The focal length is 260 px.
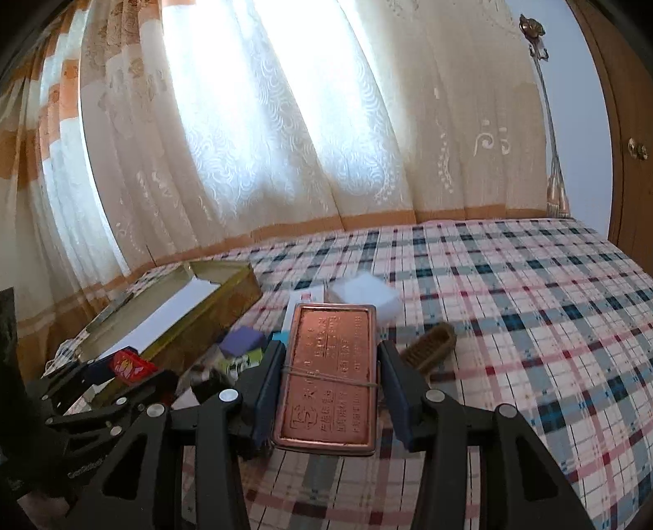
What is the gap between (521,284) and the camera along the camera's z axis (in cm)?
23.6

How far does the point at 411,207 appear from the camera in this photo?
0.46m

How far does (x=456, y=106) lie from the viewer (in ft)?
1.10

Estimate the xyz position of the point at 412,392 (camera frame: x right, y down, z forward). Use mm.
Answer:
(30, 44, 76)

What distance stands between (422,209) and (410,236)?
7.6cm

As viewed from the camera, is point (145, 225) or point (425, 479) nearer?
point (425, 479)

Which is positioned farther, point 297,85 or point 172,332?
point 297,85

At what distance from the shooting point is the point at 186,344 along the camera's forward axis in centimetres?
24.1

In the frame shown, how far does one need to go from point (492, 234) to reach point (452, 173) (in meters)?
0.13

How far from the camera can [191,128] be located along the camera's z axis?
0.43 metres

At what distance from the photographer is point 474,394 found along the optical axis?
5.73 inches

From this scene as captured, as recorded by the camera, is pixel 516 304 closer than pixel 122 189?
Yes

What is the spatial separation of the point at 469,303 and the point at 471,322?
30 mm

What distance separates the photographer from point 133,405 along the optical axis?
0.10m

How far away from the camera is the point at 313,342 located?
11.2 cm

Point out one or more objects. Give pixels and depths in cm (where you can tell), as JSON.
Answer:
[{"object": "flat copper tin", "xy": [329, 372], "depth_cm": 10.1}, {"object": "brown comb", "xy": [430, 346], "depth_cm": 18.6}, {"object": "gold box", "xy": [182, 315]}]

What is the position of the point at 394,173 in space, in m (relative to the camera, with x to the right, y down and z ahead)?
(0.123, -0.168, 0.429)
